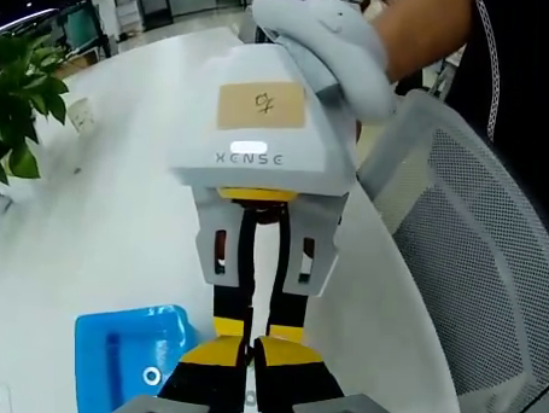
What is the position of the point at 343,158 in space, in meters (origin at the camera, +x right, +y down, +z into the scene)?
(0.022, -0.015, 0.079)

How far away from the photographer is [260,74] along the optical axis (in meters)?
0.07

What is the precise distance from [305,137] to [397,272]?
260mm

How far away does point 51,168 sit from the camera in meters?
0.41

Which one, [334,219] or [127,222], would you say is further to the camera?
[127,222]

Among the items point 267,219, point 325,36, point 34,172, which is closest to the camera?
point 325,36

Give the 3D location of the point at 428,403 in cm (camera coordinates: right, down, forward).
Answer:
(17.0, 19.8, 16.7)

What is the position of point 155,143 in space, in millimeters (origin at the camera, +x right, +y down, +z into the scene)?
(-223, -124, 435)

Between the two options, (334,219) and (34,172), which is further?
(34,172)

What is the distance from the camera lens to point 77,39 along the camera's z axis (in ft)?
2.92

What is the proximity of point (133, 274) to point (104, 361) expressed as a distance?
11.4 centimetres

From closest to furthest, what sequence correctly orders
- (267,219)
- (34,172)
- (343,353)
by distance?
(267,219), (343,353), (34,172)

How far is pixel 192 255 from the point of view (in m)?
0.28

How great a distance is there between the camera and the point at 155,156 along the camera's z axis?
1.340 feet

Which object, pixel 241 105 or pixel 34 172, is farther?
pixel 34 172

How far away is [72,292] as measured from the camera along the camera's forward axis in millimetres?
242

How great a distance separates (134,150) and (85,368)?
0.39 m

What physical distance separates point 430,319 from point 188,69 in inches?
33.96

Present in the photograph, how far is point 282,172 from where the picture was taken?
7.1 centimetres

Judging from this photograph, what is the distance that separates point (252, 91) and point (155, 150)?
0.41 metres

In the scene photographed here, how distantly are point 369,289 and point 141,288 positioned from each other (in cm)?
26.0

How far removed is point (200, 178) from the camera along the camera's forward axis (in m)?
0.08

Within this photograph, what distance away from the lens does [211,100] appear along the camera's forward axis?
0.07m
